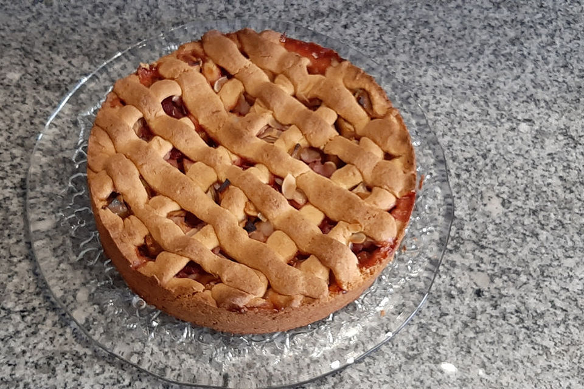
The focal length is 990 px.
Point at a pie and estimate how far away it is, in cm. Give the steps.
Location: (250, 182)
Edges: (87, 174), (413, 189)
Size in the image = √((413 - 87)² + (189 - 174)²) = 326 px
Physical size ≈ 25.5 cm
Distance = focal length × physical size / size in the image = 990 × 25.5 / 326 = 77.4 cm
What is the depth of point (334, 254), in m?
0.739
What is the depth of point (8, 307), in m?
0.790
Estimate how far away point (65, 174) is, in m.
0.833
